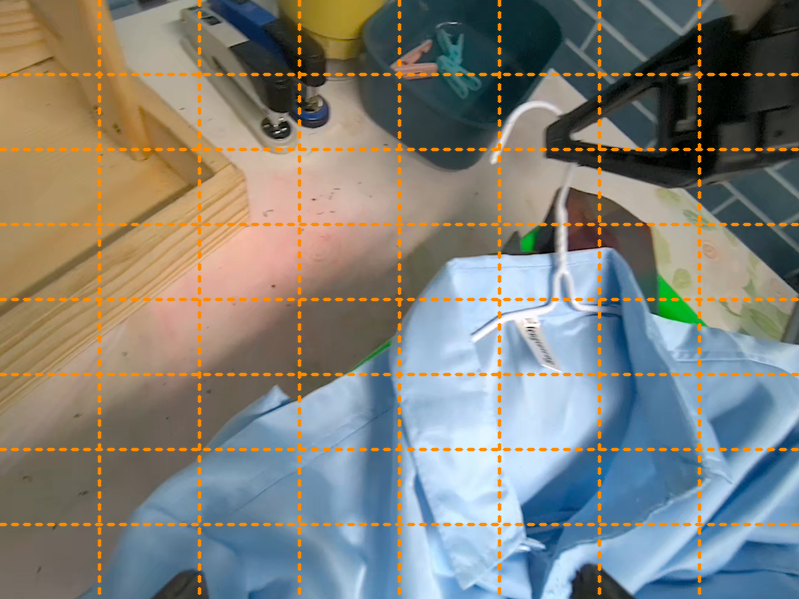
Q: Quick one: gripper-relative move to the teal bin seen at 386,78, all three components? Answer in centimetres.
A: 0.1 cm left; 12.1 cm up; 37.1 cm forward
